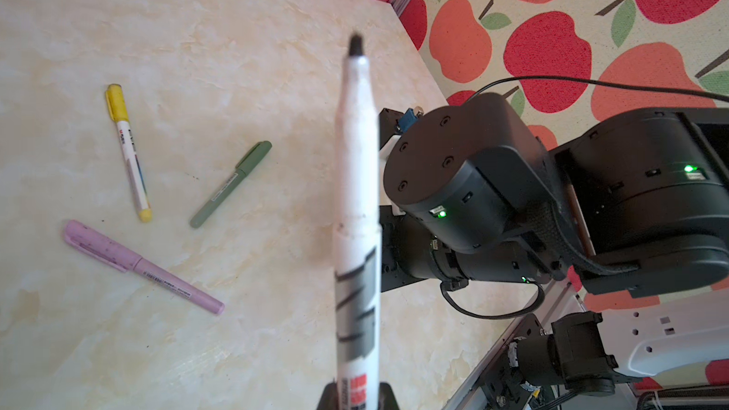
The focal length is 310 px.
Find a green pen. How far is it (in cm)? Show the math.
Pixel: (259, 150)
Edges: (190, 225), (268, 141)
Apparent span = sqrt((268 - 190)^2 + (225 - 141)^2) = 115 px
True span: about 13.5 cm
Distance = focal length * true span / apparent span = 310 * 13.5 / 115 = 36.4 cm
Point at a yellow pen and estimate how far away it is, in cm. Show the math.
Pixel: (113, 92)
Edges: (111, 84), (145, 222)
Apparent span = sqrt((145 - 111)^2 + (222 - 84)^2) = 142 px
True span: about 14.2 cm
Distance = focal length * true span / apparent span = 310 * 14.2 / 142 = 31.0 cm
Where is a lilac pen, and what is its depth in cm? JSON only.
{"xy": [80, 235], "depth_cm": 25.1}
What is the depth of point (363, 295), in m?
0.066
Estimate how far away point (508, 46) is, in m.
0.673
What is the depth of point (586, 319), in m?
0.395
